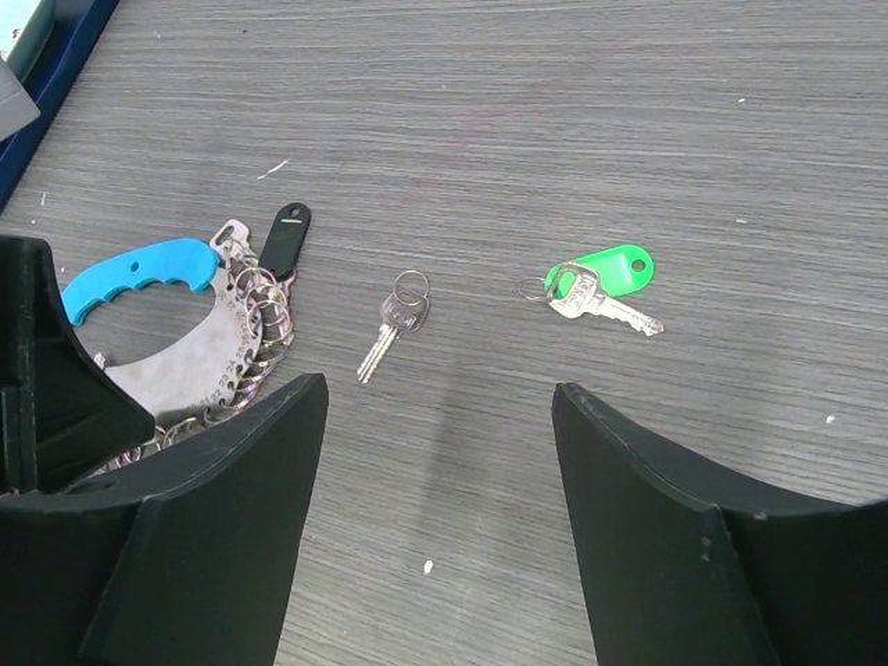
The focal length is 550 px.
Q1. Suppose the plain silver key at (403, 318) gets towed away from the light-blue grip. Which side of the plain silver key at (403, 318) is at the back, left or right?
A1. Left.

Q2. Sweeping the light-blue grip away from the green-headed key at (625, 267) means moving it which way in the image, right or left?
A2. Left.

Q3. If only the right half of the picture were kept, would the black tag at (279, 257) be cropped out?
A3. Yes.

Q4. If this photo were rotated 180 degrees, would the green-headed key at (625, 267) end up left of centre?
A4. Yes.

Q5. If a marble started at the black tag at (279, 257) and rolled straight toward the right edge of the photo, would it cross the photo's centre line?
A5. Yes.

